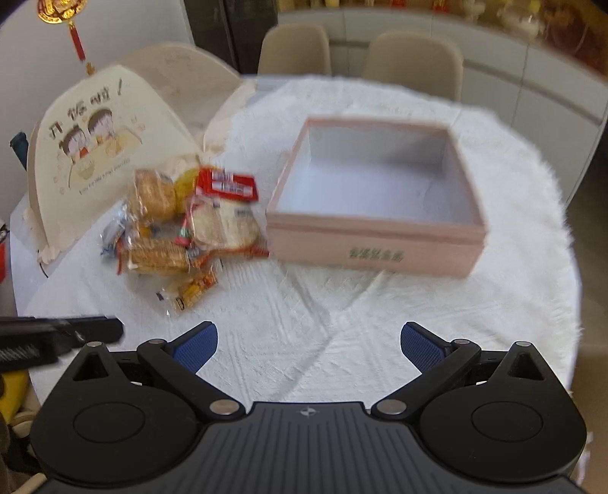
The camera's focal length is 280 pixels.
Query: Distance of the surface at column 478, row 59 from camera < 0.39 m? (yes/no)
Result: No
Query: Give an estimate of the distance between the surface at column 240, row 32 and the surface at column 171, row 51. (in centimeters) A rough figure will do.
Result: Approximately 119 cm.
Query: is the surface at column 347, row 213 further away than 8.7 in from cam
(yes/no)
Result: Yes
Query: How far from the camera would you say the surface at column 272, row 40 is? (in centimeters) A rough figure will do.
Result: Around 113 cm.
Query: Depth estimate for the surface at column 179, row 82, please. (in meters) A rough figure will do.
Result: The surface at column 179, row 82 sits about 0.72 m away.
